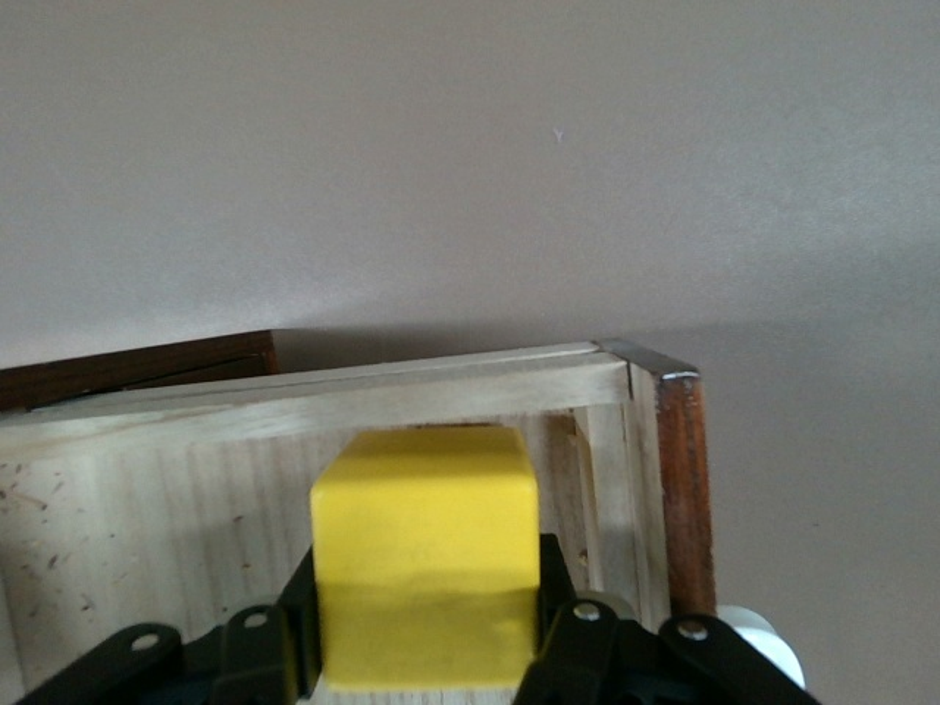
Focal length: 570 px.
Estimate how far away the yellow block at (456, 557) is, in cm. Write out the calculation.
True span ≈ 5.2 cm
Edge pixels: (313, 562), (539, 555)
Apparent span = √((539 - 313)² + (562 - 555)²) = 226 px
Depth = focal length × true span / apparent span = 570 × 5.2 / 226 = 13.1 cm
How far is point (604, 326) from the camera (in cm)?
28.5
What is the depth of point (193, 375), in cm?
24.1
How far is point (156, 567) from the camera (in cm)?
18.6
